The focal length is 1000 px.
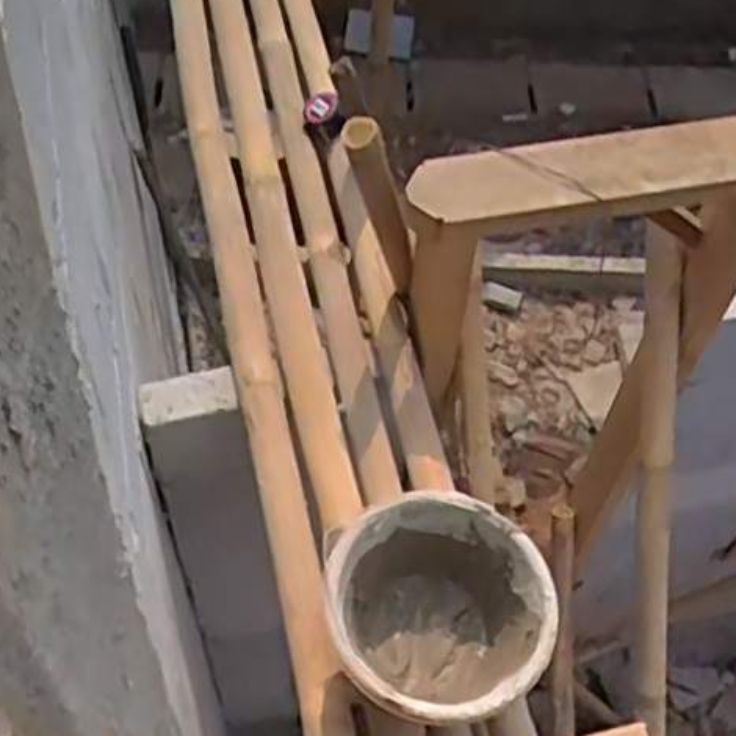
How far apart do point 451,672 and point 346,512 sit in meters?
0.28

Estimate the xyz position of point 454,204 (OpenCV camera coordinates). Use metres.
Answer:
(0.110, -0.207, 1.270)

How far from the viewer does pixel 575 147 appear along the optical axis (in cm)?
133.4

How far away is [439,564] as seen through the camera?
4.160ft

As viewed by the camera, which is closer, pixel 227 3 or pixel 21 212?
pixel 21 212

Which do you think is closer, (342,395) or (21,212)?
(21,212)

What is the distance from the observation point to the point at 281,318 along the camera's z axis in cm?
157.5

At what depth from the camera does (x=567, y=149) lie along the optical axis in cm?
133.1

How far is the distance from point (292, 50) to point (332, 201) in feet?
1.15

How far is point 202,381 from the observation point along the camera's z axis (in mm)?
1563

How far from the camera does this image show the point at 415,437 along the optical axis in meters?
1.47

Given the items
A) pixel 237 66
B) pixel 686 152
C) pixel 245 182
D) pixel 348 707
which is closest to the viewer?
pixel 348 707

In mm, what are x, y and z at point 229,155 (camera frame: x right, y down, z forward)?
(-239, -365, 1732)

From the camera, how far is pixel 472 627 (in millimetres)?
1261

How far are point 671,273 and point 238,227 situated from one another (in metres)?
0.70

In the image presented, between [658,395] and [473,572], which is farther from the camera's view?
[658,395]

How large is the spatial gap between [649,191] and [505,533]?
49.5 centimetres

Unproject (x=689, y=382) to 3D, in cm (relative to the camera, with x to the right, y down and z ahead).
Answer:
(59.0, 2.7, 183.6)

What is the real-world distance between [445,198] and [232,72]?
2.681ft

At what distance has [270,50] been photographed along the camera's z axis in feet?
6.37

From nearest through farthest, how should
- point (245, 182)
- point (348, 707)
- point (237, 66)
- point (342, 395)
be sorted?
point (348, 707), point (342, 395), point (245, 182), point (237, 66)

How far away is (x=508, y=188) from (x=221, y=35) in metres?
0.94

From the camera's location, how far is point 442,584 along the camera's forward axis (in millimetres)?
1272
